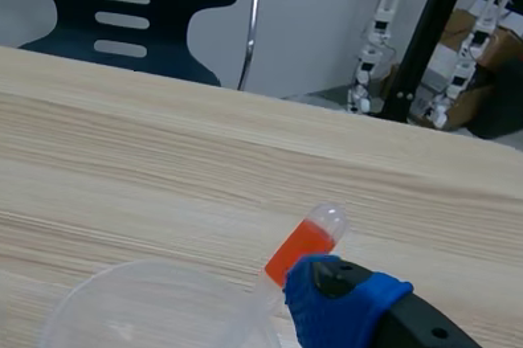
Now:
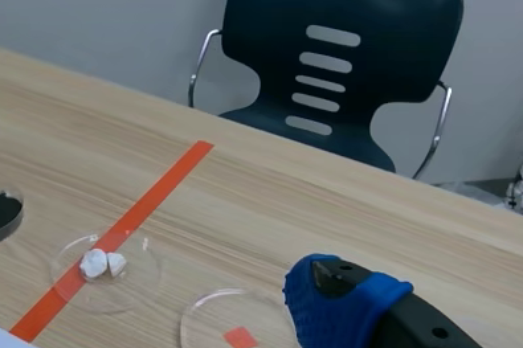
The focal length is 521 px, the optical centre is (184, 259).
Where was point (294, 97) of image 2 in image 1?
[98, 17]
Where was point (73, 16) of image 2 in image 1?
out of view
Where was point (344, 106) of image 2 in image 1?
[154, 21]
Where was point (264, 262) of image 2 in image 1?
out of view
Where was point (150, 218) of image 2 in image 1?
out of view
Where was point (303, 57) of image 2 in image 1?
out of view
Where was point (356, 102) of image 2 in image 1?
[166, 14]
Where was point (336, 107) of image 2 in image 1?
[146, 23]
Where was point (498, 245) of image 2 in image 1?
[286, 146]
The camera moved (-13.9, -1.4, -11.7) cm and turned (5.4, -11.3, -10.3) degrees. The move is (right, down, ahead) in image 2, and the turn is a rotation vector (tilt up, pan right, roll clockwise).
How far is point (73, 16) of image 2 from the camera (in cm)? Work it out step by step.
Match in image 1: out of view, so can't triangulate
Depth by eye ≈ 120.1 cm
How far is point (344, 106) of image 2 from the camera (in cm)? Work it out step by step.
Match in image 1: (154, 21)
Lens distortion: small
Without the rotation = (154, 21) rotated by (-5.4, 11.3, 10.3) degrees = (294, 82)
Parallax in x = 294 - 344 = -50 px
Pixels from centre = 294 - 184 = 110 px
Depth = (focal length * move right - pixels from centre * move ahead) / parallax = (521 * (-13.9) - 110 * (-11.7)) / (-50) = (-7241.9 - (-1287)) / (-50) = -5954.9 / (-50) = 119.1 cm
